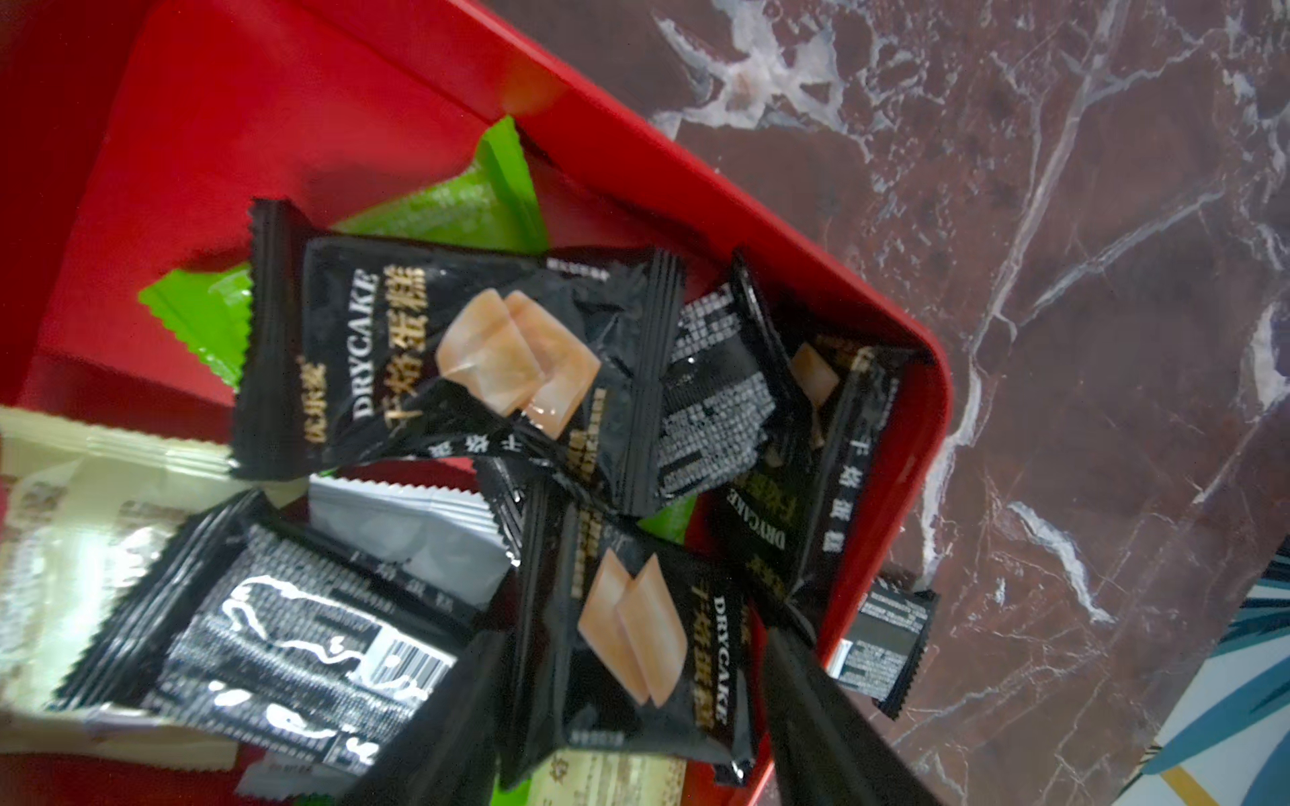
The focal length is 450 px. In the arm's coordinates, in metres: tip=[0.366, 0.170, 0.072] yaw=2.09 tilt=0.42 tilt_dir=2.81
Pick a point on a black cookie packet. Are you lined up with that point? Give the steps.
Black cookie packet: pixel (628, 649)
Going straight down, the gripper lands at: (633, 649)
Error right in the image ≈ -0.001 m
Error up in the image ≈ 0.000 m
Image right, in the arm's axes = (cos(yaw), sin(yaw)) = (cos(2.09), sin(2.09)) = (-0.496, 0.868)
Image up, in the arm's axes = (-sin(yaw), cos(yaw)) = (-0.868, -0.496)
Move = error right × image right + error up × image up = -0.001 × (-0.496, 0.868) + 0.000 × (-0.868, -0.496) = (0.000, -0.001) m
New position = tip + move = (0.366, 0.170) + (0.000, -0.001) = (0.366, 0.169) m
Length of the move = √(0.000² + (-0.001)²) = 0.001 m
Lined up (within 0.02 m)? 0.001 < 0.02, so yes
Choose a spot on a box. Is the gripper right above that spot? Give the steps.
Box: pixel (279, 105)
Going straight down, the gripper lands at: (633, 649)
Error right in the image ≈ -0.069 m
Error up in the image ≈ 0.109 m
Image right, in the arm's axes = (cos(yaw), sin(yaw)) = (cos(2.09), sin(2.09)) = (-0.496, 0.868)
Image up, in the arm's axes = (-sin(yaw), cos(yaw)) = (-0.868, -0.496)
Move = error right × image right + error up × image up = -0.069 × (-0.496, 0.868) + 0.109 × (-0.868, -0.496) = (-0.060, -0.114) m
New position = tip + move = (0.366, 0.170) + (-0.060, -0.114) = (0.306, 0.056) m
Length of the move = √((-0.060)² + (-0.114)²) = 0.129 m
Lined up (within 0.02 m)? 0.129 ≥ 0.02, so no
